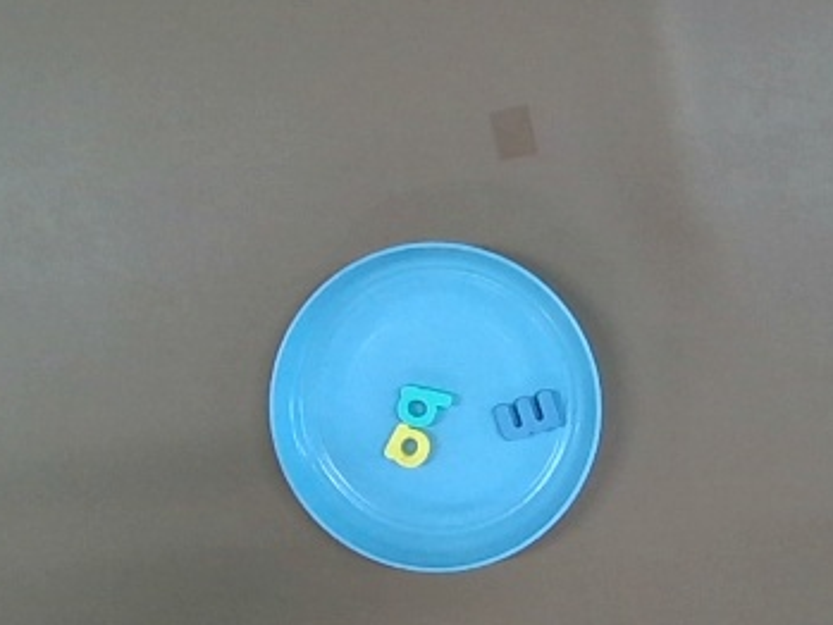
How much is the width of the blue plate?
Roughly 199 mm
What's the camera depth reading for the blue plate?
Roughly 567 mm
